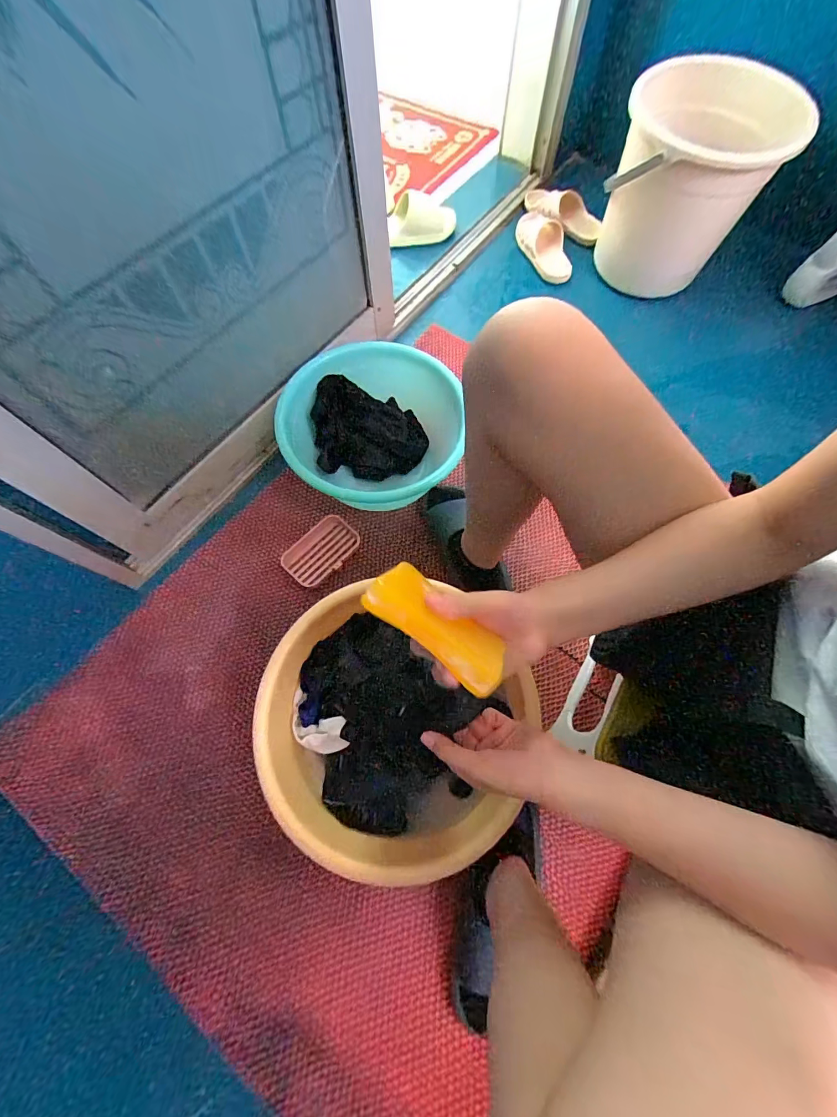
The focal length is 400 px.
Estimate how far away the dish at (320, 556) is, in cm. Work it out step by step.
Endpoints: (291, 578), (350, 526)
True size ≈ 14.4 cm
Size in the image = √((350 − 291)² + (578 − 526)²) = 79 px
Depth = focal length × true size / size in the image = 400 × 14.4 / 79 = 72.9 cm
